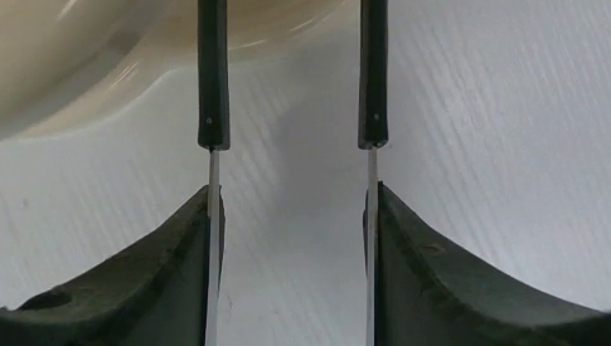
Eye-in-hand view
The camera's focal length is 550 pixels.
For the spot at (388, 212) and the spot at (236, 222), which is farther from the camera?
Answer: the spot at (236, 222)
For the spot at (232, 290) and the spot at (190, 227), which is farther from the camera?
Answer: the spot at (232, 290)
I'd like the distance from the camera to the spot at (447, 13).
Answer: 19 cm
